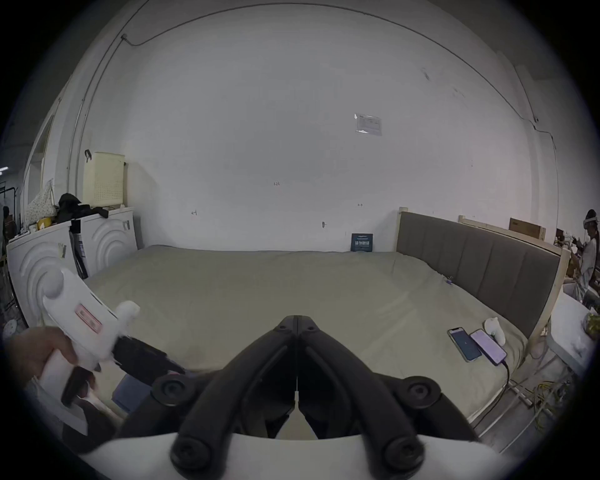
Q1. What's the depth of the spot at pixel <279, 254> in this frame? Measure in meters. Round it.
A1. 1.12 meters.

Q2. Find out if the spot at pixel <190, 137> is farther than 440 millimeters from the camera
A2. Yep.

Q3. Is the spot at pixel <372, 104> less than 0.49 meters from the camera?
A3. Nope.

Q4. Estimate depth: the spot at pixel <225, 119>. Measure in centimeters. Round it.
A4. 103 centimeters.

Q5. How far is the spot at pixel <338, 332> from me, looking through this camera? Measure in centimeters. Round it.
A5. 46 centimeters.

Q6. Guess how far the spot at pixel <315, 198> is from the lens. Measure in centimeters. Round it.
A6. 120 centimeters.

